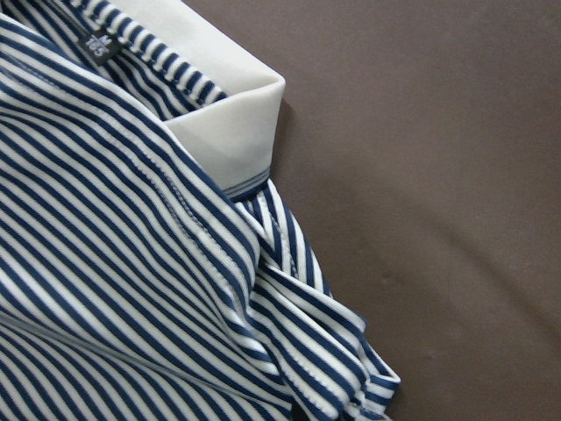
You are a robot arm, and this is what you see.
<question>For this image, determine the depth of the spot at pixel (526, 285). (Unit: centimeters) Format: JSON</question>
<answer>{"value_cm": 16.5}</answer>
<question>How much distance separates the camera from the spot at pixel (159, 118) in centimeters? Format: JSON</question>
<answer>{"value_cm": 17.8}</answer>
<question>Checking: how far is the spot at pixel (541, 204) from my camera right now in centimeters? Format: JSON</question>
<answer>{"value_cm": 16.5}</answer>
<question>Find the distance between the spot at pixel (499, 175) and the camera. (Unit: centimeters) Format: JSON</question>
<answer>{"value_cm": 16.7}</answer>
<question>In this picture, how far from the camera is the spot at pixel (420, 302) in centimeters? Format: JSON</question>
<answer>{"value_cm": 16.9}</answer>
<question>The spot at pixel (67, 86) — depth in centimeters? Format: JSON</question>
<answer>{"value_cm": 16.1}</answer>
